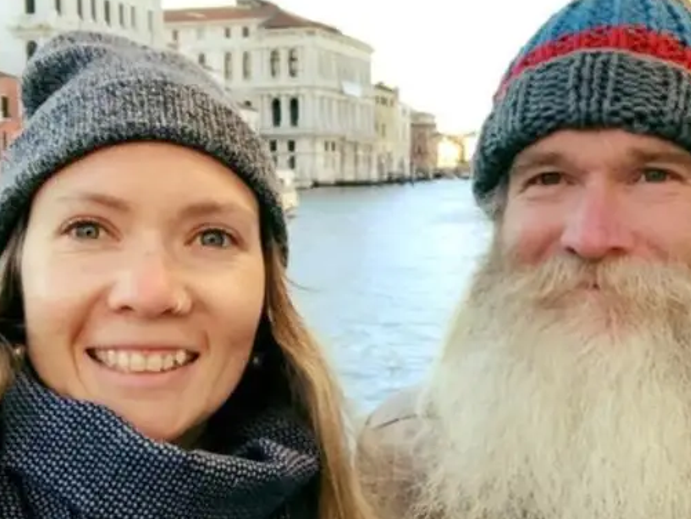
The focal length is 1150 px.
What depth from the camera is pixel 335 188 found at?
242 ft

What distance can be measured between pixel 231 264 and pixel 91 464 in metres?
0.26

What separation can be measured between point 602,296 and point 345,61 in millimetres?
77310

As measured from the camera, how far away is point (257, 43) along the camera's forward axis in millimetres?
71760

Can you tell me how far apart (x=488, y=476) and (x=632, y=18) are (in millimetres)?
664

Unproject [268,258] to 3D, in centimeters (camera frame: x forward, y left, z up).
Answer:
(137, 9, 0)

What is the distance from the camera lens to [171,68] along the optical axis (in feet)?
4.30

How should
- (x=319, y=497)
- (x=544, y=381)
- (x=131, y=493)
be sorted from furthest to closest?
(x=544, y=381) → (x=319, y=497) → (x=131, y=493)

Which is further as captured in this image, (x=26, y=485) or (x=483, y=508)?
(x=483, y=508)

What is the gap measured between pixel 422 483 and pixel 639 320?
415mm

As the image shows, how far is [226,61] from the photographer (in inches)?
2825

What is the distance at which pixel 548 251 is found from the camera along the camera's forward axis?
5.17ft

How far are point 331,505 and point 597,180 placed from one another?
1.87ft

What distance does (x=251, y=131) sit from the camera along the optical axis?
1.32 m

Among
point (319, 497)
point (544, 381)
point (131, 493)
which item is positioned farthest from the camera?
point (544, 381)

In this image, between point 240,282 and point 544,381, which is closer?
point 240,282

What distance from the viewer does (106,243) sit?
1188 mm

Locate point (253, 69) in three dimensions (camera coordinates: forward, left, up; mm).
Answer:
(71955, 5723, 11756)

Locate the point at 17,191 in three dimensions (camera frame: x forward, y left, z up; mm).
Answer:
(1229, 347, 72)

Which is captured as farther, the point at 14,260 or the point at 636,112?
the point at 636,112

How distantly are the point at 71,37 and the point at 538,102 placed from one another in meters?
0.62

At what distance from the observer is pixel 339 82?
76.5 m

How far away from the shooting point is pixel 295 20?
7232cm
